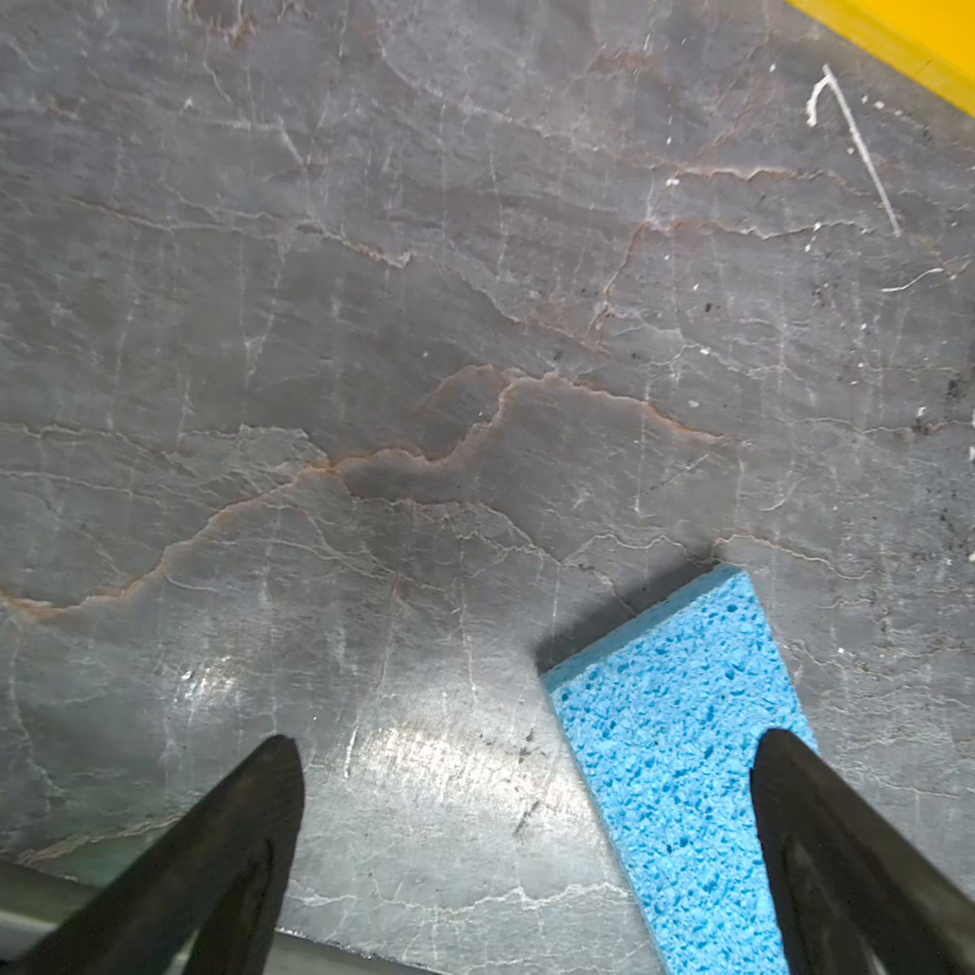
1. When the blue sponge at x=669, y=699 and the white scrap at x=825, y=83 are slid together sideways, which edge of the blue sponge at x=669, y=699 makes contact, right or left?
Right
2. If the white scrap at x=825, y=83 were pushed a little toward the right edge of the frame, would it get farther from the centre?
Yes
3. To push the blue sponge at x=669, y=699 off the nearer of the photo's left and right edges, which side of it do I poke, left or right?
Left
4. If the picture loses rows of pixels from its bottom, does the blue sponge at x=669, y=699 outlast the white scrap at x=825, y=83?
No
